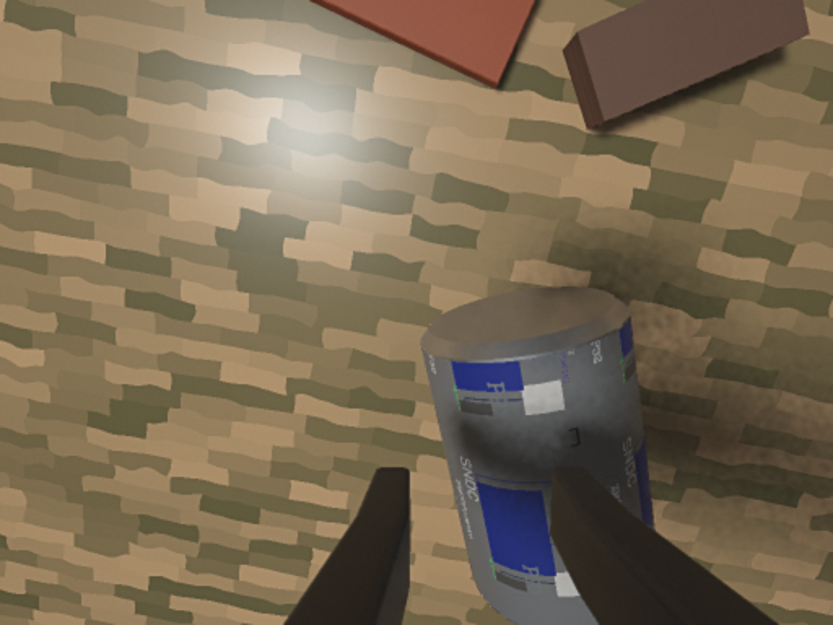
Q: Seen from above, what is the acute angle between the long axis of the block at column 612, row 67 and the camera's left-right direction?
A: 22°.
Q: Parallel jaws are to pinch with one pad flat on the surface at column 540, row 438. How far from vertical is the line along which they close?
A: 7°.
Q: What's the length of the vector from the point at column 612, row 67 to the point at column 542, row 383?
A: 0.12 metres.
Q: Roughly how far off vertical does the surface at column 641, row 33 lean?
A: 90°.
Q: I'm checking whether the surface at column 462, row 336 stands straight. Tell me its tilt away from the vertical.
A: 1°.
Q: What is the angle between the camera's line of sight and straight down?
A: 14°.
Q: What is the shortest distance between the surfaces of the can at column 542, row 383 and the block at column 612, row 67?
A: 0.06 metres.
